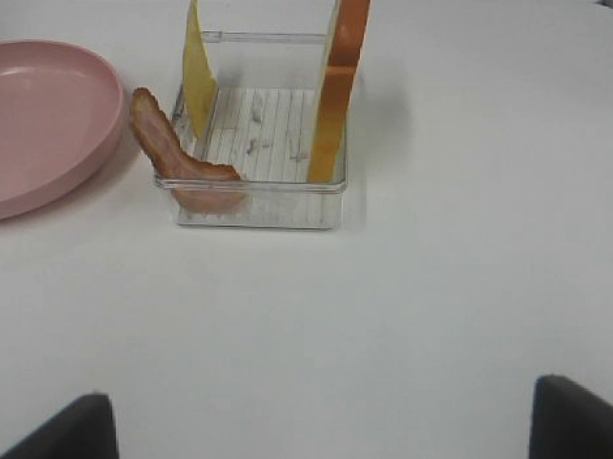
**Question:** To put the bacon strip located at (x=153, y=131) where the thick bread slice located at (x=344, y=39) is, should it go right or left in the photo?
**Answer:** right

**Question:** Down or up in the picture: which way must the thick bread slice located at (x=344, y=39) go to end up at the bacon strip located at (x=153, y=131)?
**Answer:** down

